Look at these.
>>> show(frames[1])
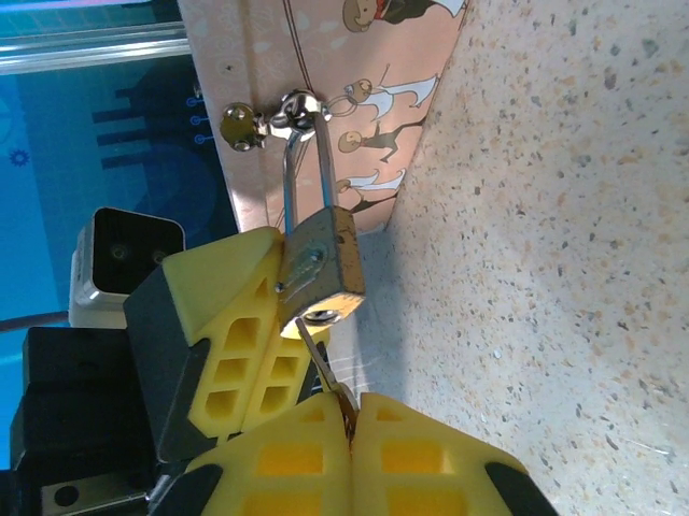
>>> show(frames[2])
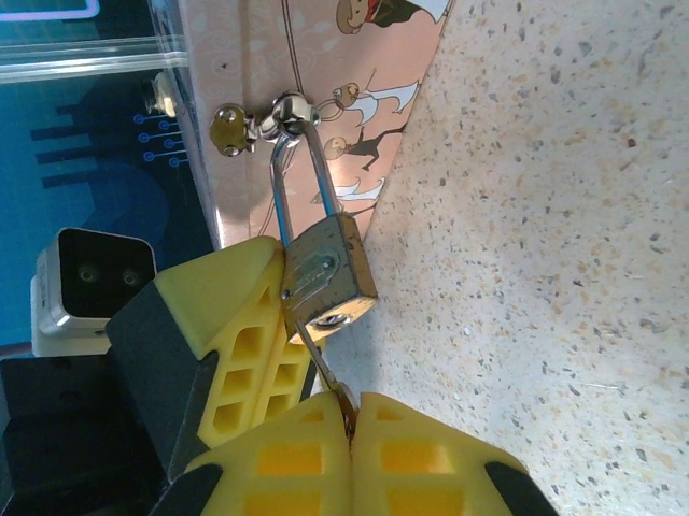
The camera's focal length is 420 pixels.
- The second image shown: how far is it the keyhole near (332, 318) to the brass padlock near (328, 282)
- distance from the keyhole near (332, 318) to the brass padlock near (328, 282) is roughly 1.0 cm
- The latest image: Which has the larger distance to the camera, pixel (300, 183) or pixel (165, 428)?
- Of the two, pixel (300, 183) and pixel (165, 428), the farther is pixel (300, 183).
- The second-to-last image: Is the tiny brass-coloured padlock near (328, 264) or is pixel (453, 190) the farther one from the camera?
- Comparing the tiny brass-coloured padlock near (328, 264) with pixel (453, 190), the object at greater depth is pixel (453, 190).
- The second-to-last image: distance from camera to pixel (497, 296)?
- Pixel (497, 296) has a depth from the camera of 15.2 cm.
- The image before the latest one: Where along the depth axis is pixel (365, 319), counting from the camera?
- Relative to the camera, pixel (365, 319) sits at a depth of 36.5 cm.
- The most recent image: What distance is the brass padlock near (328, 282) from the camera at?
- The distance between the lens and the brass padlock near (328, 282) is 10.8 cm.
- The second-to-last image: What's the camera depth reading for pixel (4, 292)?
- In camera coordinates, pixel (4, 292) has a depth of 67.5 cm.
